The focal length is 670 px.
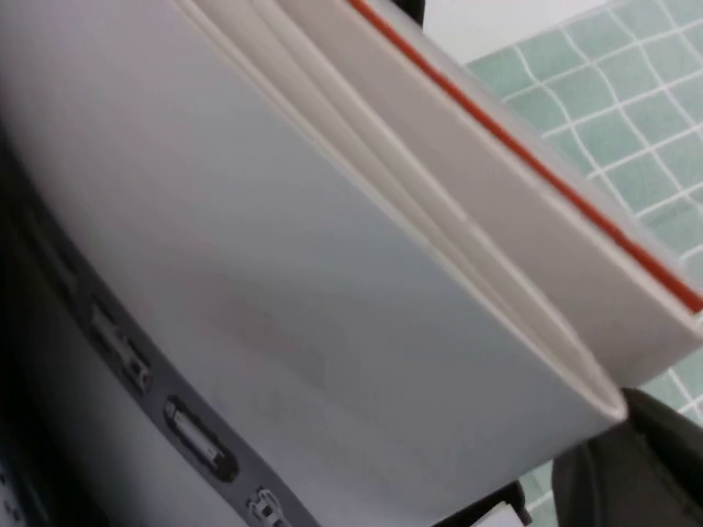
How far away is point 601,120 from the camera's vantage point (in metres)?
0.50

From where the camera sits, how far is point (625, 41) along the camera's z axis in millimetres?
533

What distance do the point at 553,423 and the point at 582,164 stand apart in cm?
41.5

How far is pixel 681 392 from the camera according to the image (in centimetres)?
41.6

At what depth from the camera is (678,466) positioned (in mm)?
89

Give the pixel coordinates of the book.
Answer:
(516, 132)

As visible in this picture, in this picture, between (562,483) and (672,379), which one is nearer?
(562,483)

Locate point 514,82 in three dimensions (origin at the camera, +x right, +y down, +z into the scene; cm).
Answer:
(12.0, -14.0, 50.2)

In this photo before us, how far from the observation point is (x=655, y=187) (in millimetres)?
478

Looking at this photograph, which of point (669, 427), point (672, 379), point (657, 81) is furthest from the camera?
point (657, 81)

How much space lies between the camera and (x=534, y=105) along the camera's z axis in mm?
495

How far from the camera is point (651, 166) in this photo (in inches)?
19.11

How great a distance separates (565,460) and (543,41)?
0.48m

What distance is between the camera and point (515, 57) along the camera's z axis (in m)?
0.51

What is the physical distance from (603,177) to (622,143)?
36mm

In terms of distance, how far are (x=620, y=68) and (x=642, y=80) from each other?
19 mm

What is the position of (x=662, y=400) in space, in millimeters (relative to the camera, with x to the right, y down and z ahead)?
(189, 80, 414)
